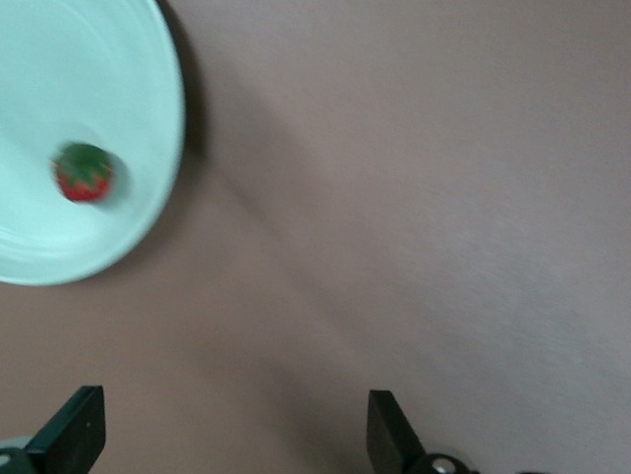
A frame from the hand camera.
Q1. In the camera's view, which way, right or left, should the small red strawberry at [82, 165] be pushed to move it away from the gripper?
A1. Left

Q2. With columns numbered from the right edge, is the column shift that would bring the small red strawberry at [82, 165] to the centre negative or positive?
A2. Negative

